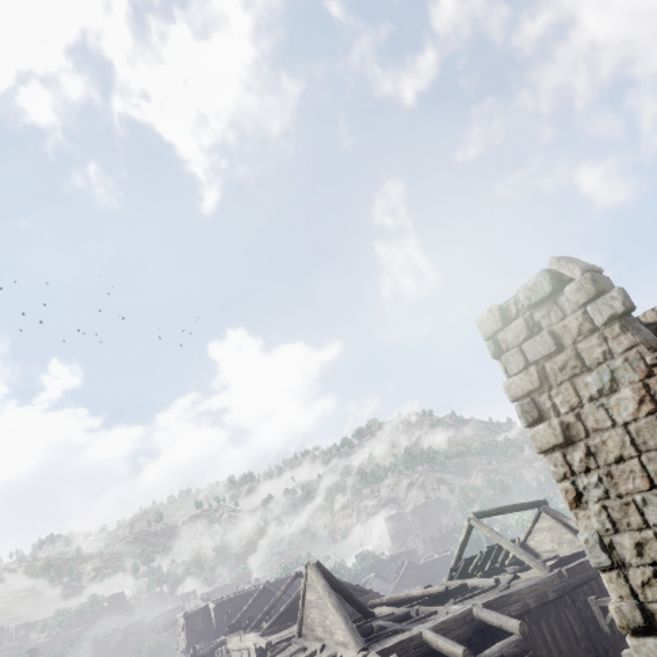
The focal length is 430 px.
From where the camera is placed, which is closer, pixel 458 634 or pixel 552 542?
pixel 458 634

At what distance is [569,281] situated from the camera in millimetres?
6110

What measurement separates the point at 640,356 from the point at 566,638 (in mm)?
16900

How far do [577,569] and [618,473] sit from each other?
1657 centimetres

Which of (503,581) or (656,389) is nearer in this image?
(656,389)

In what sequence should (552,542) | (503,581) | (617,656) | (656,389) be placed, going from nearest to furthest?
(656,389) → (617,656) → (503,581) → (552,542)

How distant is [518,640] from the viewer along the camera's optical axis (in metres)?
13.5

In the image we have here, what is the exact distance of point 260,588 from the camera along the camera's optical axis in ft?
133

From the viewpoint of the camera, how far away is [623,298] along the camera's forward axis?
545 centimetres

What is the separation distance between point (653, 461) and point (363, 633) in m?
18.0

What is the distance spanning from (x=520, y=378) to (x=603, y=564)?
9.00 feet

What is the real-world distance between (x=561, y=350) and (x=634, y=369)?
1008 millimetres

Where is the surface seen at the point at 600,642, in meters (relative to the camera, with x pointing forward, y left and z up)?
(16.23, -11.00, -12.68)

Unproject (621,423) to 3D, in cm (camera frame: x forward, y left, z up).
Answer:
(545, -393, -128)

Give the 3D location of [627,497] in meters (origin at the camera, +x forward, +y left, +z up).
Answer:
(5.34, -3.96, -2.25)

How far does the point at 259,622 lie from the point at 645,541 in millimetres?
33243

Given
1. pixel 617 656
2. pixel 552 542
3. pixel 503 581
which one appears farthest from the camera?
pixel 552 542

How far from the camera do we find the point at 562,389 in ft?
20.1

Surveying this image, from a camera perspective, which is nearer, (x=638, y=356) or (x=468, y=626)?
(x=638, y=356)

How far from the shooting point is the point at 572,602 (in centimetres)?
1692

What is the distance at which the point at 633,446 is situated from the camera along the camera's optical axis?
5.32 meters

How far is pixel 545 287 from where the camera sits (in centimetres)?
633

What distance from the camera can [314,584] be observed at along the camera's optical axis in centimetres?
1850
